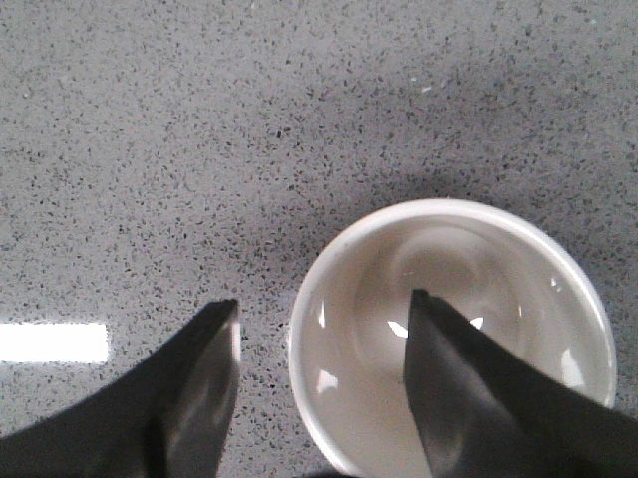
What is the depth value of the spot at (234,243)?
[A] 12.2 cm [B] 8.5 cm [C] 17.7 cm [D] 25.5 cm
D
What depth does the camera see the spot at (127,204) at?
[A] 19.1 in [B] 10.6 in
B
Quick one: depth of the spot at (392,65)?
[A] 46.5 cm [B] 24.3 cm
B
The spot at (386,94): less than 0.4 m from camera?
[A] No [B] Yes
B
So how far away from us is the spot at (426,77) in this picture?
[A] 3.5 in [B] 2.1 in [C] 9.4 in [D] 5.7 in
C
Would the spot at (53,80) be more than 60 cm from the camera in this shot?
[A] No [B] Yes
A
